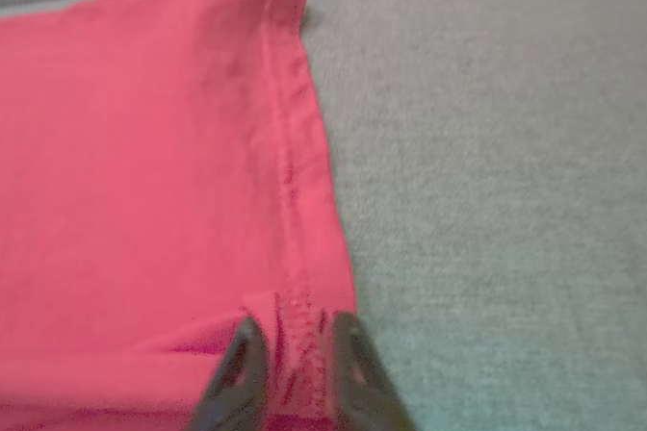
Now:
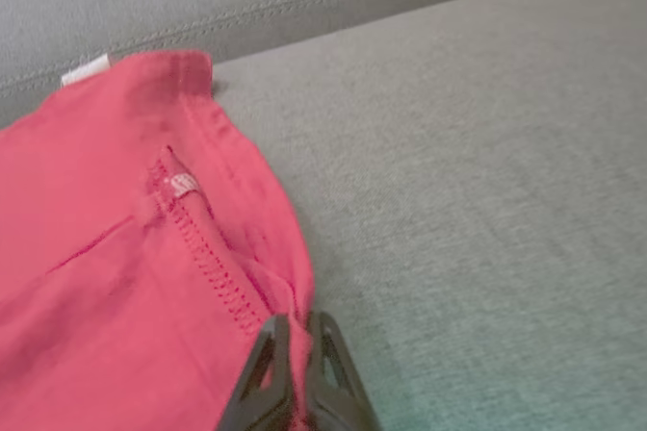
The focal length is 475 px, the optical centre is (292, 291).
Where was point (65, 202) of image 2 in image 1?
[110, 146]
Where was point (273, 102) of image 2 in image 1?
[369, 64]
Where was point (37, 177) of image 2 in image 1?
[84, 99]
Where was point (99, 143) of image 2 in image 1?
[160, 76]
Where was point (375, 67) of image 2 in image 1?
[501, 46]
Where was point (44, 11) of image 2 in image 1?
out of view
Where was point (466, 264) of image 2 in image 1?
[535, 357]
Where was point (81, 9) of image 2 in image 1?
out of view
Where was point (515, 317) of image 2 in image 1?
out of view
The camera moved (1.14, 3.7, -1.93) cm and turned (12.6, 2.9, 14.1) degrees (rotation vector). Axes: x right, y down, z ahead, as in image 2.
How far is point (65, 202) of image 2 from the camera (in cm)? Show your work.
In image 1: (110, 146)
Lens distortion: small
Corrected for the turn = (110, 146) rotated by (-12.6, -2.9, -14.1) degrees = (71, 302)
Shift in y = 302 - 202 = 100 px
Pixels from centre = 302 - 291 = 11 px
Depth = (focal length * move down - pixels from centre * move ahead) / shift = (475 * 3.7 - 11 * (-1.93)) / 100 = (1757.5 - (-21.23)) / 100 = 1778.73 / 100 = 17.8 cm
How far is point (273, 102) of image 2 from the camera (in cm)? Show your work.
In image 1: (369, 64)
Lens distortion: small
Corrected for the turn = (369, 64) rotated by (-12.6, -2.9, -14.1) degrees = (299, 174)
Shift in y = 174 - 102 = 72 px
Pixels from centre = 174 - 291 = -117 px
Depth = (focal length * move down - pixels from centre * move ahead) / shift = (475 * 3.7 - (-117) * (-1.93)) / 72 = (1757.5 - 225.81) / 72 = 1531.69 / 72 = 21.3 cm
